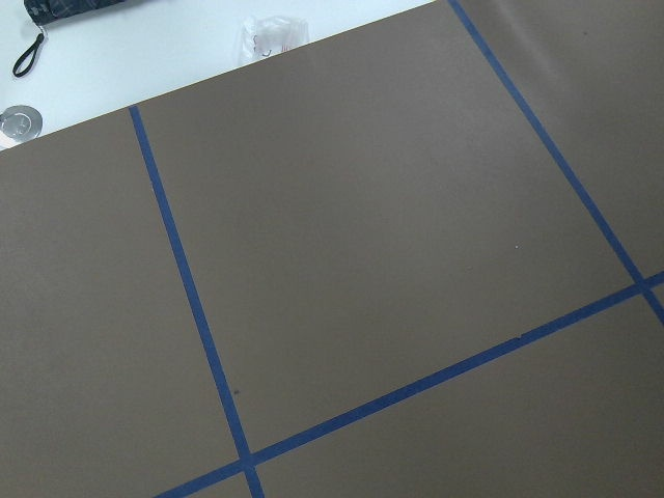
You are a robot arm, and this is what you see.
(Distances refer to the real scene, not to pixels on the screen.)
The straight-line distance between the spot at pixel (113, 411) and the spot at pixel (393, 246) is 30cm.
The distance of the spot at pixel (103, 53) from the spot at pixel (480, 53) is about 53cm.
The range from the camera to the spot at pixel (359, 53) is 56cm.
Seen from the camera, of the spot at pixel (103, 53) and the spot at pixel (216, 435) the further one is the spot at pixel (103, 53).
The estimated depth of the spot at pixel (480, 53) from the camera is 56cm.
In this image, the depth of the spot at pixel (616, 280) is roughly 47cm.
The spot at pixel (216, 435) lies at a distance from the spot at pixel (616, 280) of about 40cm.
